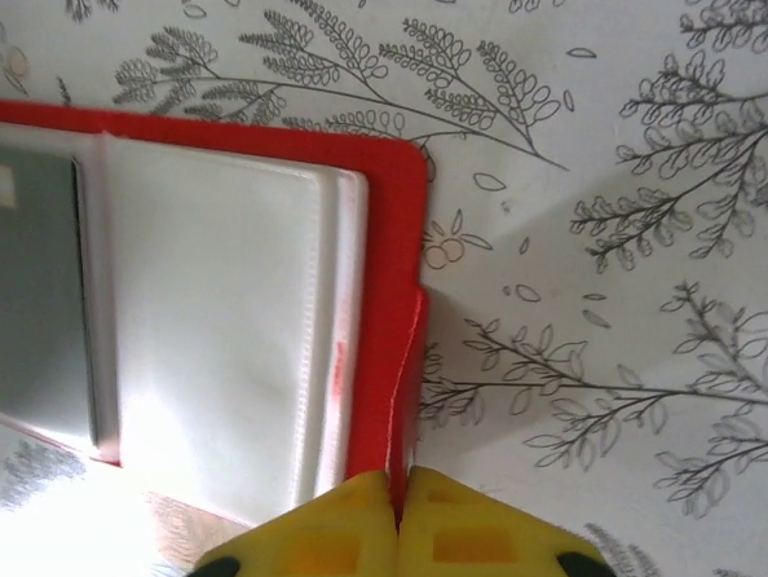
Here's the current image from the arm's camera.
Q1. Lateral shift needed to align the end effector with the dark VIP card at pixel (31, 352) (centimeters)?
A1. left: 10.8 centimeters

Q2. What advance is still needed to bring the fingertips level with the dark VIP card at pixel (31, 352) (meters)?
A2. 0.060 meters

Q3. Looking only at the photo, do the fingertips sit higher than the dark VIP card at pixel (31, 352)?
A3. no

